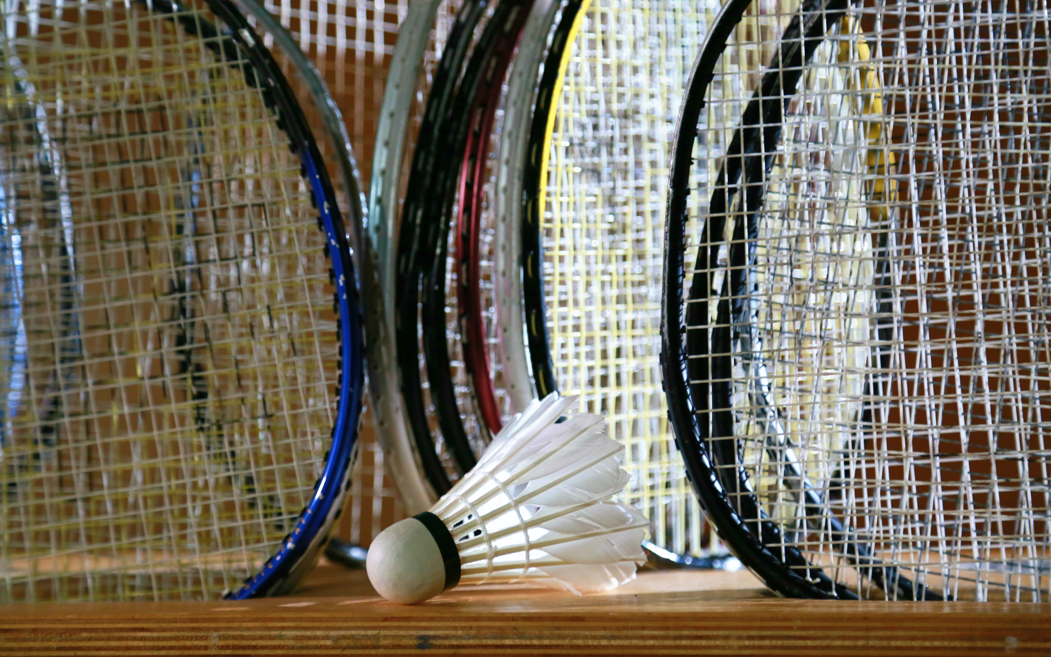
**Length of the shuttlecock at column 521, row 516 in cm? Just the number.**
8.8

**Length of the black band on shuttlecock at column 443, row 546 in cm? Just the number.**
2.4

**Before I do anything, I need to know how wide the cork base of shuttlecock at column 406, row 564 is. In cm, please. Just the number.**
2.4

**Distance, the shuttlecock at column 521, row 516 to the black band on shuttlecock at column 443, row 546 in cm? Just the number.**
2.9

